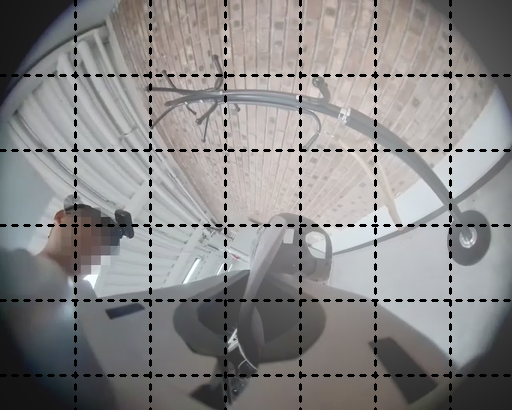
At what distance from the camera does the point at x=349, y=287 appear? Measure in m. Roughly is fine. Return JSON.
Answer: {"value_m": 1.0}
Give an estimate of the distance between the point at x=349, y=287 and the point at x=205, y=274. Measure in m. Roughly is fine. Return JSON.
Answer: {"value_m": 4.1}
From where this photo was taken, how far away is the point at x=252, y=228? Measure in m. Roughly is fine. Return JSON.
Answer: {"value_m": 1.9}
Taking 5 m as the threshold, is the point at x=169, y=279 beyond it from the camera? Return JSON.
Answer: {"value": false}
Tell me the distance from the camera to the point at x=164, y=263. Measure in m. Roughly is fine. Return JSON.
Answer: {"value_m": 2.3}
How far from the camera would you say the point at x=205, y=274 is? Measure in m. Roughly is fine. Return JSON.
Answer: {"value_m": 3.8}
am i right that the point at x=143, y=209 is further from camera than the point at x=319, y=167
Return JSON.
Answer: {"value": true}
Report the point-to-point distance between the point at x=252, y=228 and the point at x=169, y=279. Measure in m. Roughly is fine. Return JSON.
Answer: {"value_m": 2.7}
